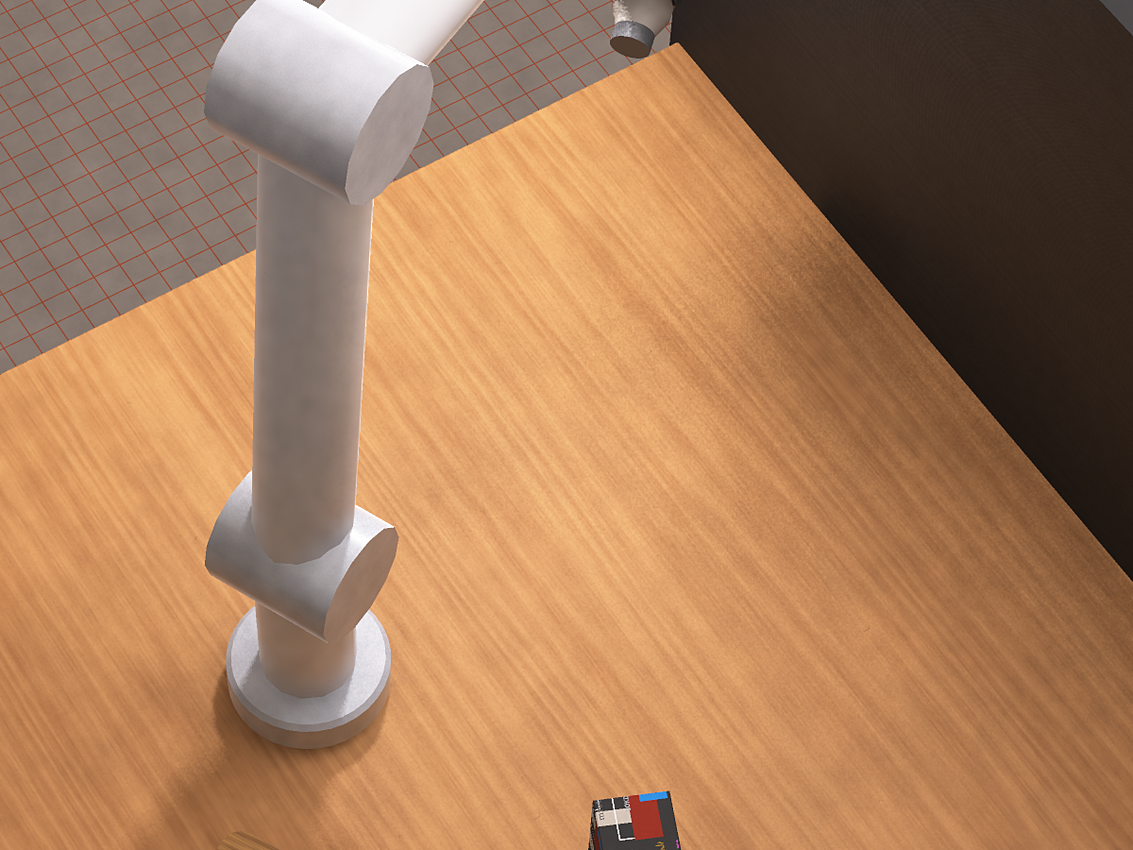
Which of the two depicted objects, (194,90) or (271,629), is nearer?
(271,629)

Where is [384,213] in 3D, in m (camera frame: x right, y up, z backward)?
(-0.149, 0.173, -2.754)

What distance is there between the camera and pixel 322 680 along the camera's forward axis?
2449mm

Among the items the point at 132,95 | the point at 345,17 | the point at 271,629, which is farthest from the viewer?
the point at 132,95

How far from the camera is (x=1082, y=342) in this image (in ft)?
8.142

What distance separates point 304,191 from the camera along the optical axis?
2.006m

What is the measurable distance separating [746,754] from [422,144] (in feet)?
4.974

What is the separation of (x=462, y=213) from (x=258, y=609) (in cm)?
48.5

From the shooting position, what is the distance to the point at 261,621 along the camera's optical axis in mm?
2408

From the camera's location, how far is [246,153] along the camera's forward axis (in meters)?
3.855

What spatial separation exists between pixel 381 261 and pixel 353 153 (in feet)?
2.581

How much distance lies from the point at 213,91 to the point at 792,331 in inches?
33.11

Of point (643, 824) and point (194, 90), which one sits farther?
point (194, 90)

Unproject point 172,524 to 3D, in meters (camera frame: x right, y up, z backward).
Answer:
(-0.303, -0.077, -2.586)

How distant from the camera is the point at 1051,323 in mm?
2510

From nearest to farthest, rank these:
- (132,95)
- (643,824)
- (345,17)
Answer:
(345,17) → (643,824) → (132,95)

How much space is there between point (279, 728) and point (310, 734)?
0.88 inches

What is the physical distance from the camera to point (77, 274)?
3755mm

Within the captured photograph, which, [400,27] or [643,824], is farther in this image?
[643,824]

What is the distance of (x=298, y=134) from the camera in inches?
76.83

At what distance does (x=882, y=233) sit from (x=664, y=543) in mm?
317

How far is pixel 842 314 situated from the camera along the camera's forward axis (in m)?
2.715

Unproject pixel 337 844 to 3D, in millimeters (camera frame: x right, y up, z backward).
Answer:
(-166, -305, -2444)
